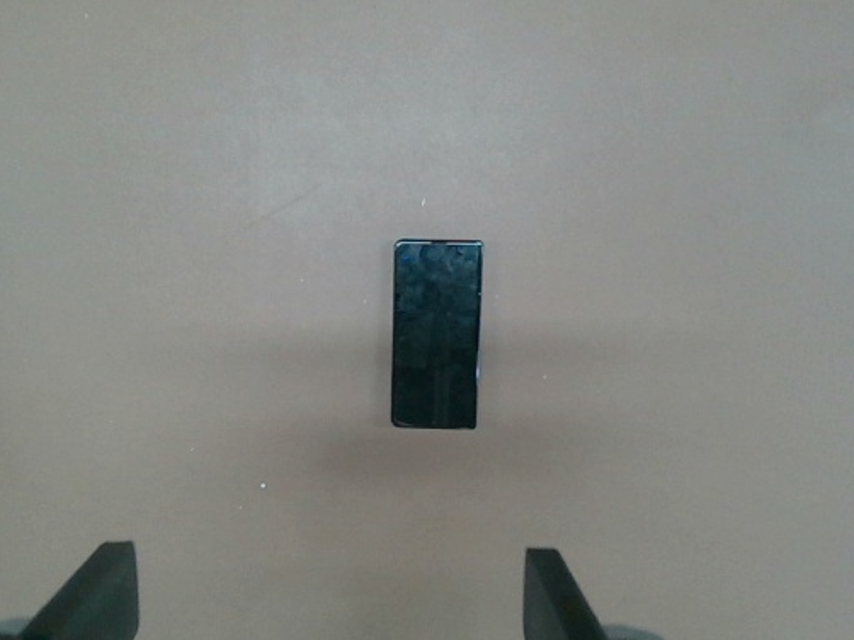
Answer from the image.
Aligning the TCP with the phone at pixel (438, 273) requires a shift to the right.
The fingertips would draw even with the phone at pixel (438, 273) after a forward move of 38.6 cm.
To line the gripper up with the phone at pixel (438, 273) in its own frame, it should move 6.2 cm right and 5.6 cm up.
